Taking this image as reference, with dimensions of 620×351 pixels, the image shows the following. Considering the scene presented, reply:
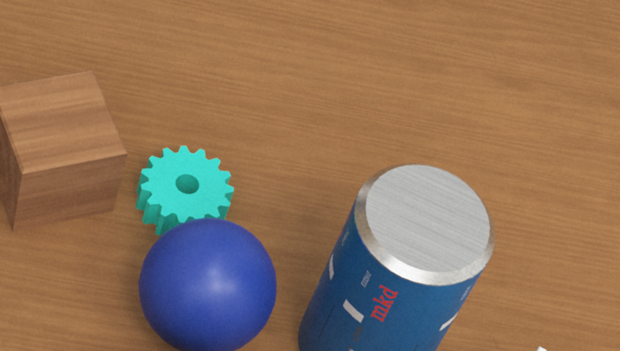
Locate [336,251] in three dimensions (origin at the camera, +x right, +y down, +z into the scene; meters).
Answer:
(0.012, 0.035, 0.776)

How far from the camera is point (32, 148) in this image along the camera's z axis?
809 mm

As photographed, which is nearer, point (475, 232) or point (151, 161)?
point (475, 232)

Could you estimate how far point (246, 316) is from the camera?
787 mm

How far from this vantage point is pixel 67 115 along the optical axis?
82.5 cm

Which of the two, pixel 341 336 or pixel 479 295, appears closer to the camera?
pixel 341 336

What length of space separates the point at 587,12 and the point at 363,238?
0.346 meters

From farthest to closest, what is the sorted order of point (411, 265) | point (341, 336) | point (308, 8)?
point (308, 8), point (341, 336), point (411, 265)

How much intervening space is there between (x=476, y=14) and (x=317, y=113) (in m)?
0.135

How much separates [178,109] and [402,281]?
0.730 ft

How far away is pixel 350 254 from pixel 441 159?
19.1cm

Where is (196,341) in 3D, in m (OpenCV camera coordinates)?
(-0.053, 0.078, 0.788)

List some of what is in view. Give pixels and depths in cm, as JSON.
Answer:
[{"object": "gear", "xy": [182, 189], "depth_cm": 87.6}, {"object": "can", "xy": [400, 263], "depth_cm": 73.6}]

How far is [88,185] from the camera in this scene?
0.832m

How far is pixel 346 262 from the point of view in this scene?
76.2 cm

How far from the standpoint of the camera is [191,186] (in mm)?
872

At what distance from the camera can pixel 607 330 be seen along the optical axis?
2.929 ft

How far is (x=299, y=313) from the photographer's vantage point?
2.801 feet
